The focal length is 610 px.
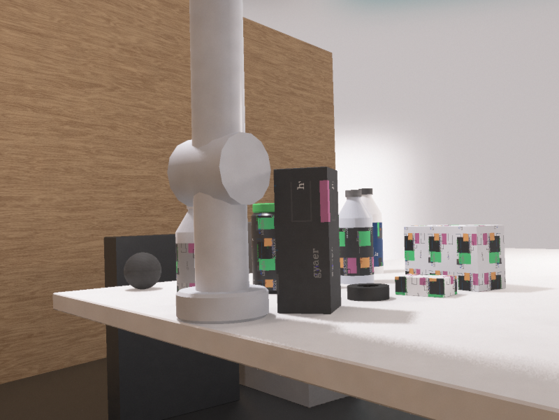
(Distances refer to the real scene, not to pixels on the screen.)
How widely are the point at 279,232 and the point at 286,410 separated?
204.5 cm

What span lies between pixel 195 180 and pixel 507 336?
389 millimetres

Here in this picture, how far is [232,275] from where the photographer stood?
2.425 feet

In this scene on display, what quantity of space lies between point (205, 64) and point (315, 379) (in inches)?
15.82

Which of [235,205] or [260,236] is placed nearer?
[235,205]

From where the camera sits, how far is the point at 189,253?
33.36 inches

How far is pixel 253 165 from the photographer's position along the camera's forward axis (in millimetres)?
748

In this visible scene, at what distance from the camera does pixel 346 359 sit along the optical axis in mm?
520

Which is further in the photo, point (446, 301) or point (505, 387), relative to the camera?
point (446, 301)

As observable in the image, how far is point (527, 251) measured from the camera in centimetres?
182.3

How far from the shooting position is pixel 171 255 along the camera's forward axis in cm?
260.7

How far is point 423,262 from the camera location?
1029 millimetres

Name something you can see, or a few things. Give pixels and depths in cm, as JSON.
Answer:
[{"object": "ball", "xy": [142, 271], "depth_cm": 107.1}, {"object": "box", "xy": [458, 254], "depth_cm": 96.4}, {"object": "bottle", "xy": [356, 241], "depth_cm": 108.6}]

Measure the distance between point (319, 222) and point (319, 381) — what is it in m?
0.263

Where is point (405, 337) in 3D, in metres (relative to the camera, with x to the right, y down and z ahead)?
(0.125, 0.127, 0.604)

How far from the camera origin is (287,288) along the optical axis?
77.7cm

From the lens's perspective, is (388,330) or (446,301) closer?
(388,330)

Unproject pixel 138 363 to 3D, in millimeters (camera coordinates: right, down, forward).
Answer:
(-579, 630, 2498)
